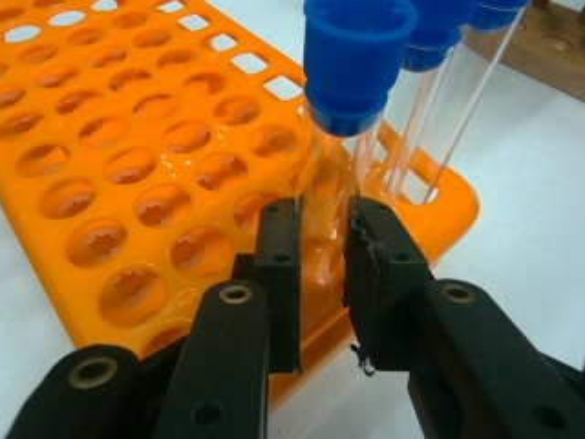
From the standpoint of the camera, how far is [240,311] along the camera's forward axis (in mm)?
67

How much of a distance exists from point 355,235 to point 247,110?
0.290 feet

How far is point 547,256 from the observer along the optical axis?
17.4 cm

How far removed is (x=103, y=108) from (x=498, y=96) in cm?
21.7

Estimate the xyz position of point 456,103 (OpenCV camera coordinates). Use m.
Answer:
(0.040, -0.029, 0.098)

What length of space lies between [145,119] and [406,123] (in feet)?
0.340

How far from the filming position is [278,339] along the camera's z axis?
0.080 meters

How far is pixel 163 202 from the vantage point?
131mm

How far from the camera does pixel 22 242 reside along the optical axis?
0.394 feet

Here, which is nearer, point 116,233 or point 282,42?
point 116,233

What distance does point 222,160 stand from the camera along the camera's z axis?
139 millimetres

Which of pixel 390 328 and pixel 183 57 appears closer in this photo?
pixel 390 328

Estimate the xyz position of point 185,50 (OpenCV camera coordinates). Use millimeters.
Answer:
(-48, -76, 178)

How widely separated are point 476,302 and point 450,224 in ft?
0.195

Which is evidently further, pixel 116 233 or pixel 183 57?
pixel 183 57

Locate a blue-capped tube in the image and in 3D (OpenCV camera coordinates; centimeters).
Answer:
(320, 172), at (0.5, -0.8, 7.2)

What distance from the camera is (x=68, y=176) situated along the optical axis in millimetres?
133

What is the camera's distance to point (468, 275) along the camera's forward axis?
168 millimetres

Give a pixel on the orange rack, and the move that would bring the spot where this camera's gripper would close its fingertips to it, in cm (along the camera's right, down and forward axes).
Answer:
(81, 156), offset (-8.2, -3.0, 2.5)
